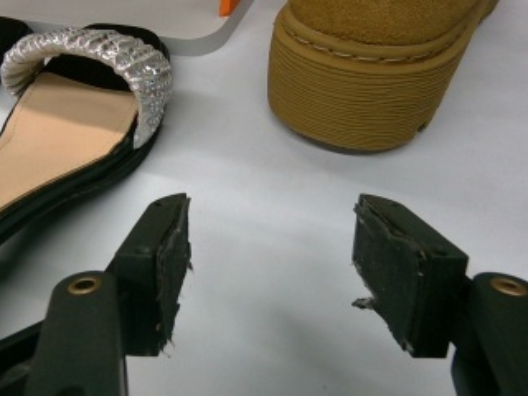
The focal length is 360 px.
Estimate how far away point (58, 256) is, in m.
0.153
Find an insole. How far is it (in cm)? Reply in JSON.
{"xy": [71, 119], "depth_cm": 18.1}
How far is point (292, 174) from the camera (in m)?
0.168
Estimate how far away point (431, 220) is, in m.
0.147
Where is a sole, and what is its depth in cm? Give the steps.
Pixel: (355, 93)
Endpoints: (267, 79), (452, 75)
Span in the image = √((452 − 267)² + (79 − 75)²) = 185 px
Real span ≈ 8.0 cm
Distance = focal length × real span ÷ span in the image = 360 × 8.0 ÷ 185 = 15.6 cm
